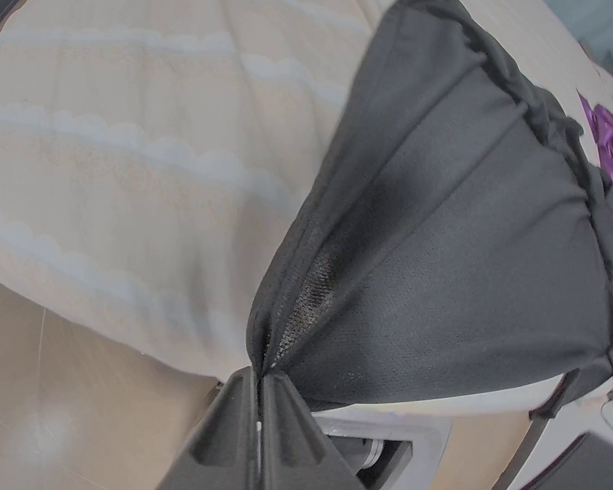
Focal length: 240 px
Operator: Distance from camera: which is greater, point (x=317, y=162) or point (x=180, y=249)?
Robot: Point (x=317, y=162)
Operator: If I'm looking through this camera, how far away is point (x=114, y=69)? Report lengths in inches. No need to be exact.
Robot: Around 4 in
Operator: What's the camera's distance to point (x=176, y=322)? Report lengths in inches. No need to be exact.
Robot: Around 4 in
Operator: how far is it point (x=180, y=249) to point (x=88, y=308)
Report lengths in inches. No need to be exact.
Robot: Around 3 in
Operator: Is it more than 2 in from the camera to point (x=88, y=308)? Write 1 for yes and 0 for no.
Robot: 1
Operator: Give me the range from the camera to point (x=141, y=326). Report lengths in inches. No need to be exact.
Robot: Around 4 in
Operator: In three-dimensional space, how far apart are point (x=176, y=322) and point (x=317, y=162)? Report lengths in inches. No need to be exact.
Robot: Around 4 in
Operator: Report the depth value at point (x=184, y=281). Report lengths in inches. No need to be exact.
Robot: Around 4 in
